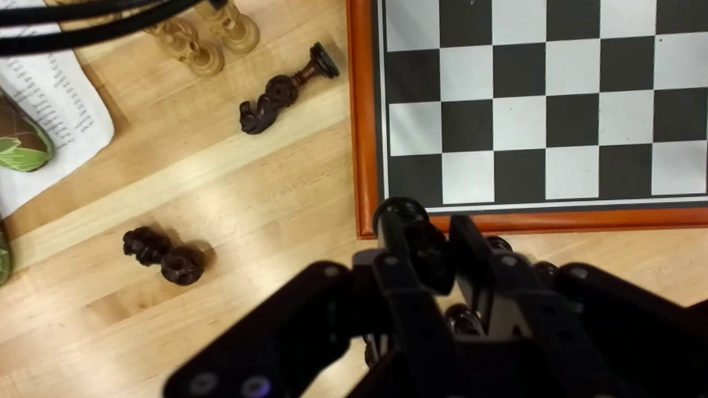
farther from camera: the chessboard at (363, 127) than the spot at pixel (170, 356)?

no

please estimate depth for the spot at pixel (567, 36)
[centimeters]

About 30.3 centimeters from the camera.

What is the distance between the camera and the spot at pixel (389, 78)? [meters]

The camera is 0.312 meters from the spot at pixel (389, 78).

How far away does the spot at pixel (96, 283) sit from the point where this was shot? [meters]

Looks like 0.364 meters.

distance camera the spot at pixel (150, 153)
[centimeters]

The depth is 34.7 centimeters.

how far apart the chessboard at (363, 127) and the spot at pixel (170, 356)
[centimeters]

It comes to 27.0 centimeters.

